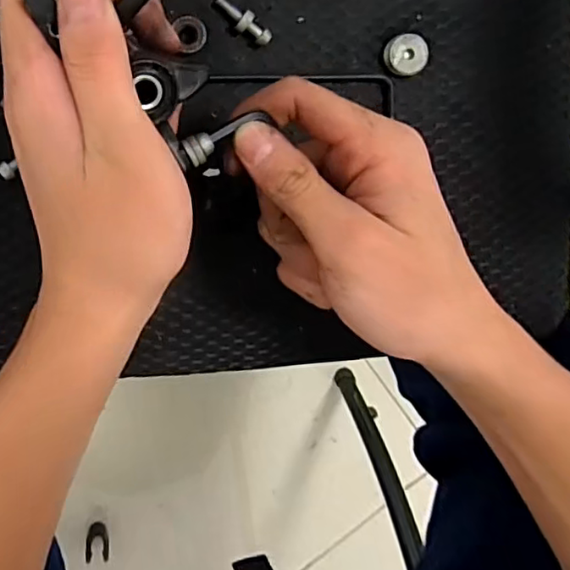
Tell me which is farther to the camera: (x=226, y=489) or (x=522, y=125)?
(x=226, y=489)

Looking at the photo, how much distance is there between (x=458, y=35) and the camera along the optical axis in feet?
1.011

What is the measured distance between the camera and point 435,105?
12.41 inches

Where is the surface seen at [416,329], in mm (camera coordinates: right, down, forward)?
(43, 12, 222)

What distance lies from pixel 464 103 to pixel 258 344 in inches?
6.65

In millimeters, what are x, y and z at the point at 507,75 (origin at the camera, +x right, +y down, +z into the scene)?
(117, -114, 321)

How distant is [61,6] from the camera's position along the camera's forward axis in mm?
163

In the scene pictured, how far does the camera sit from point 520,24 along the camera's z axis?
0.315 metres

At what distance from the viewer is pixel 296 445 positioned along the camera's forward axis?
0.931m

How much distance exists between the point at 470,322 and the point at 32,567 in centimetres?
18.5

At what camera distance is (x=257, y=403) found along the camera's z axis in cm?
89.1

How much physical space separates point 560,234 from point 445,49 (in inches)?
4.99

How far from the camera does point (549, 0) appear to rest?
12.51 inches

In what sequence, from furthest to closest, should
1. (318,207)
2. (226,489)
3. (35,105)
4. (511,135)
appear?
(226,489)
(511,135)
(318,207)
(35,105)

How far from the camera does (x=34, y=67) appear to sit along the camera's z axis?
0.167 m

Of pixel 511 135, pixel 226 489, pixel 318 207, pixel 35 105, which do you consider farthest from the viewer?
pixel 226 489

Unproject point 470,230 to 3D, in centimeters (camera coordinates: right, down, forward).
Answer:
(9.8, -3.4, 34.4)

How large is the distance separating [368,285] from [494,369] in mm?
58

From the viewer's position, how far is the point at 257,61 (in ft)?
0.924

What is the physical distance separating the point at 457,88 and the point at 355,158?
0.133 meters

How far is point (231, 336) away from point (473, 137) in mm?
168

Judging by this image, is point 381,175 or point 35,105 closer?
point 35,105
